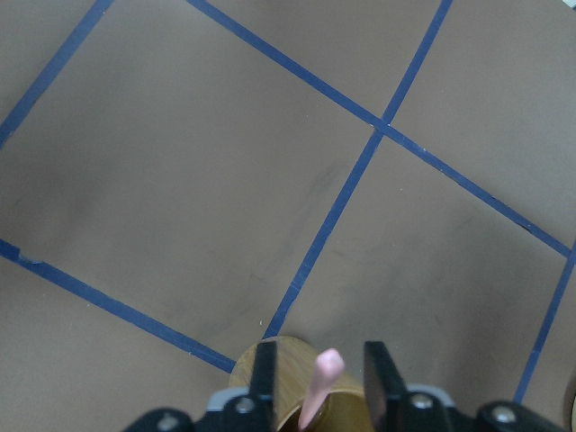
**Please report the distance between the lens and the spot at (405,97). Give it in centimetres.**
Looks like 37.6 centimetres.

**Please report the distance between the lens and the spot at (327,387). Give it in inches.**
I'd say 5.5 inches.

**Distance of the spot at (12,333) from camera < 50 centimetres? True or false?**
True.

